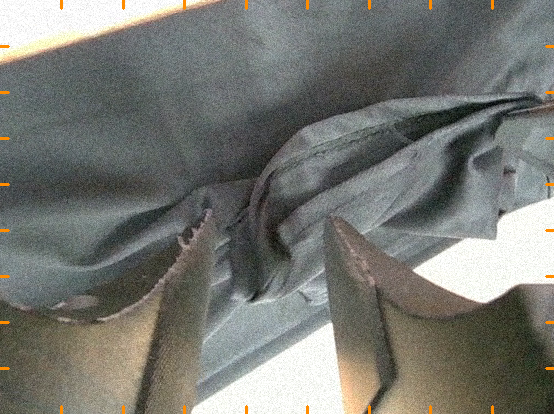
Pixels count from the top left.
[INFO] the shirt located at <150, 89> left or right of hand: Left.
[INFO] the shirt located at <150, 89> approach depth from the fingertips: 32 millimeters.
